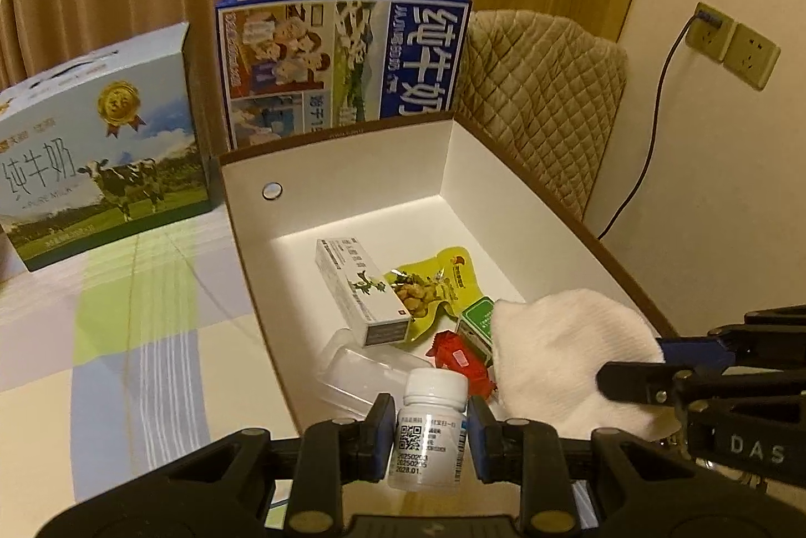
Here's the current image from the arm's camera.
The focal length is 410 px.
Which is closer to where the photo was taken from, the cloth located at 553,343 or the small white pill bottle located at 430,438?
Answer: The small white pill bottle is nearer the lens.
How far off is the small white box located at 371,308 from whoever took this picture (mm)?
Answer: The small white box located at 371,308 sits about 310 mm away.
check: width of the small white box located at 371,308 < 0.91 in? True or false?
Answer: false
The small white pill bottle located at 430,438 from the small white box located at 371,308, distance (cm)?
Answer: roughly 18.9 cm
